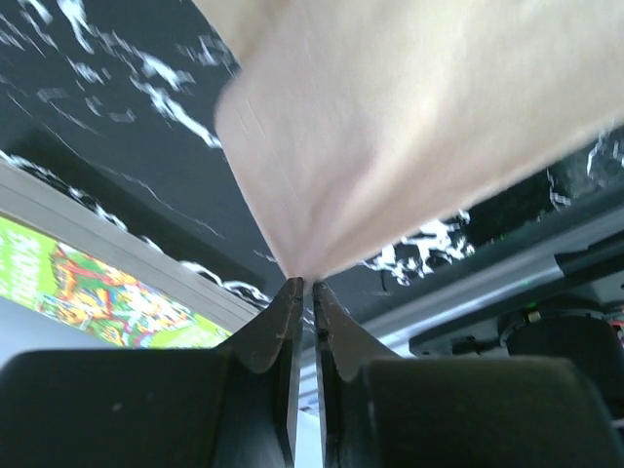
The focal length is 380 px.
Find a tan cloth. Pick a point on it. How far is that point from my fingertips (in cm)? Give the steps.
Where the fingertips would meet: at (308, 287), depth ≈ 14.9 cm
Tan cloth: at (373, 117), depth ≈ 17.3 cm
Forward = object depth − fingertip depth = 17.3 − 14.9 = 2.4 cm
Right of the fingertips ≈ 2.9 cm
Down from the fingertips ≈ -7.4 cm
Total distance = √(forward² + right² + down²) = √(2.4² + 2.9² + (-7.4)²) = 8.3 cm
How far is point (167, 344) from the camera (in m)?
0.314
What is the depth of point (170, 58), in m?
0.164
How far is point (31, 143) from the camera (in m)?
0.211
